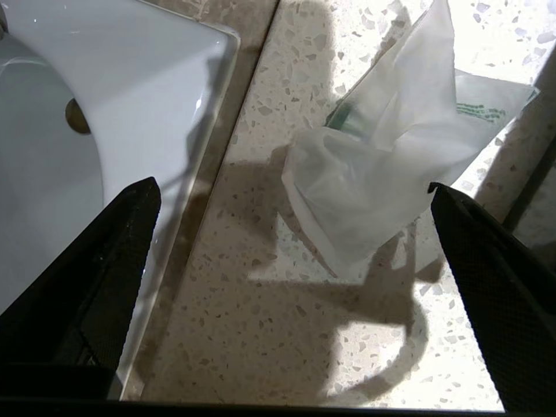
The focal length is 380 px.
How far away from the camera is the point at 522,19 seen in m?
0.134

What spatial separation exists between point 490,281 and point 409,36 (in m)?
0.094

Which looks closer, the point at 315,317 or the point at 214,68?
the point at 315,317

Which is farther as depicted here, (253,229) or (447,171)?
(253,229)

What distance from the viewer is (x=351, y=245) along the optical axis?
0.150 m

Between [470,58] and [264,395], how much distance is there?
0.167 m

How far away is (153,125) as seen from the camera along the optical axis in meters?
0.390

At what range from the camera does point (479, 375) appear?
161 mm

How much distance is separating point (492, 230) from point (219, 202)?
10.1 cm

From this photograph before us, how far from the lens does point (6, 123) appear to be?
87.7 centimetres

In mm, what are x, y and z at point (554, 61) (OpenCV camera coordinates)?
(98, -52, 136)

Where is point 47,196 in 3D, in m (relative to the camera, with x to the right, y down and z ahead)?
(-0.563, -0.030, 0.888)

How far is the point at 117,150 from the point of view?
40.0 centimetres

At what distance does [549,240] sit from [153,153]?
1.158 feet

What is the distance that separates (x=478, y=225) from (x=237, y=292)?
10.3 cm

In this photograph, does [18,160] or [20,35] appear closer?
[20,35]

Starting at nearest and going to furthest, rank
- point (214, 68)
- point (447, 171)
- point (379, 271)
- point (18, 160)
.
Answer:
point (447, 171), point (379, 271), point (214, 68), point (18, 160)

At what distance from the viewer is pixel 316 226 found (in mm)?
147

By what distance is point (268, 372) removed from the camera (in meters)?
0.172

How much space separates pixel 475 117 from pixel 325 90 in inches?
2.17

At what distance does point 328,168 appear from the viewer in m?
0.134

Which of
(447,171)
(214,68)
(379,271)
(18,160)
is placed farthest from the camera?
(18,160)

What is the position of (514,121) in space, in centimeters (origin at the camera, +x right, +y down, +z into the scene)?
(8.8, -3.2, 14.1)
